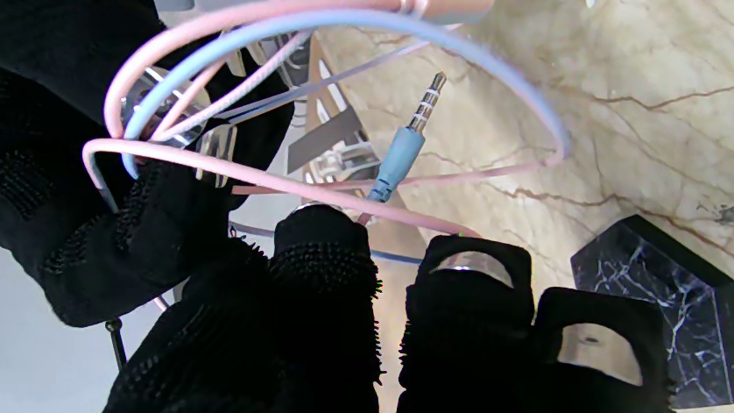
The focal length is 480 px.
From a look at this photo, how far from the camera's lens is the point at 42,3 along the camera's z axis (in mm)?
78

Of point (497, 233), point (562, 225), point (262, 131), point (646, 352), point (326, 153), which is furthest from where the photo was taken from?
point (326, 153)

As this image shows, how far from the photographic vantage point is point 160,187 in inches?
3.67

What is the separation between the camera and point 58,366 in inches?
20.30

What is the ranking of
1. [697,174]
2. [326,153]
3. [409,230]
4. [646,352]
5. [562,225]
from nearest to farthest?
[646,352]
[697,174]
[562,225]
[409,230]
[326,153]

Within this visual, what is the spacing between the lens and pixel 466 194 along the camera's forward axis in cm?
42.5

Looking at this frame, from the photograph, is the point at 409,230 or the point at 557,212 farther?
the point at 409,230

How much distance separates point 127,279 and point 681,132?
0.213 m

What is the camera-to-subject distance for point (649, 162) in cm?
22.6

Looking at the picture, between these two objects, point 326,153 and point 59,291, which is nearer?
point 59,291

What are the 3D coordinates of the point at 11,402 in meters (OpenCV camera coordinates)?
(-0.400, 0.220, 0.492)

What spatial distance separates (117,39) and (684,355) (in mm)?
246

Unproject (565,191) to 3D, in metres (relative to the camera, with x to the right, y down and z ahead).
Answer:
(0.115, -0.008, 0.291)

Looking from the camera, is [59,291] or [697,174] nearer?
[59,291]

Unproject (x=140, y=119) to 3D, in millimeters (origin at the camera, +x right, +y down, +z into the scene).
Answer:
(-40, -15, 82)

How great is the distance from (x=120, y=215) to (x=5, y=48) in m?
0.036

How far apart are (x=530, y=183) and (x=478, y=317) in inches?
9.79

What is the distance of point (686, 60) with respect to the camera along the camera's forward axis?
196 mm

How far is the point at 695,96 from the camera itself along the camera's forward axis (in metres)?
0.197

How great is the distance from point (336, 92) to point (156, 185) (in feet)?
2.366

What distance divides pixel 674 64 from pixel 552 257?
5.97 inches

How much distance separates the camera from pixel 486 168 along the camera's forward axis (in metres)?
0.375

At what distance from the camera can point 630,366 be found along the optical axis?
81 mm
